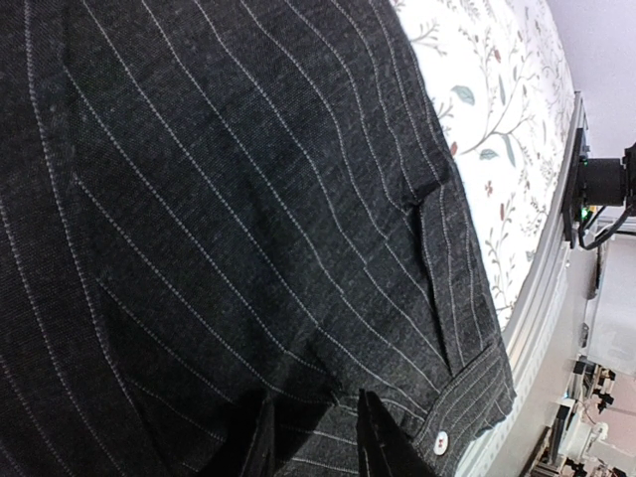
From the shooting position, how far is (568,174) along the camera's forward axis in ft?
1.020

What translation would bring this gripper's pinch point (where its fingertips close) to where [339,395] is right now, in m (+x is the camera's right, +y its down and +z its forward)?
(0.008, 0.003, 0.014)

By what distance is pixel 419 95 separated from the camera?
128 mm

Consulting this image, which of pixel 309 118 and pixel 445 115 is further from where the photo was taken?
pixel 445 115

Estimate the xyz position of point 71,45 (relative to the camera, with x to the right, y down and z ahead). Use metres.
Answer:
(-0.055, -0.043, 0.055)

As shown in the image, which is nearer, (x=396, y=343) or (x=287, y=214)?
(x=287, y=214)

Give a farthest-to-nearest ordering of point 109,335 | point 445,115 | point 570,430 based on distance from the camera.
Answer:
point 570,430 → point 445,115 → point 109,335

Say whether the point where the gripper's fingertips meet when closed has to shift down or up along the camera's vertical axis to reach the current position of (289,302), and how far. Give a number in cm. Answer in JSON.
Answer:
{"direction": "up", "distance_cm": 3.2}

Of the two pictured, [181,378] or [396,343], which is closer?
[181,378]

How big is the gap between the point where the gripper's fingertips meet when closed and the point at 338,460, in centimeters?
3.7

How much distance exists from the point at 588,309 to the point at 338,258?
72.0 cm

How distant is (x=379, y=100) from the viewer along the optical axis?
0.113 metres

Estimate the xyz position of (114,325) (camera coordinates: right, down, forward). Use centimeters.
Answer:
(-4.5, 2.1, 6.6)

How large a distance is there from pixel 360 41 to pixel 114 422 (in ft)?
0.446

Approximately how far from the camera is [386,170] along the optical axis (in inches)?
4.60

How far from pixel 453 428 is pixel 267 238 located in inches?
6.63

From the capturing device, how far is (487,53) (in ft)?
0.579

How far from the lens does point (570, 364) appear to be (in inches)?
19.35

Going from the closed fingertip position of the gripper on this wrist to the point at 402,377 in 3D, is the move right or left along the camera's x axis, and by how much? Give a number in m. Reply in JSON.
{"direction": "right", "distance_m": 0.036}

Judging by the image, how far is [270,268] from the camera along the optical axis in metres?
0.090

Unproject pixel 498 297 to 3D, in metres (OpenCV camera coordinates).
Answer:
(0.119, 0.041, 0.196)

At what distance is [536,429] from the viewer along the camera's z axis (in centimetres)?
37.2

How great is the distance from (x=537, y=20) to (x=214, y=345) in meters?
0.431

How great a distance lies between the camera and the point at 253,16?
0.264ft

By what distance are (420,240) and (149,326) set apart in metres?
0.101

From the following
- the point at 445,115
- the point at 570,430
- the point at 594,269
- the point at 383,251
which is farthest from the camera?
the point at 570,430

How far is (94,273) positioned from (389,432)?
0.076m
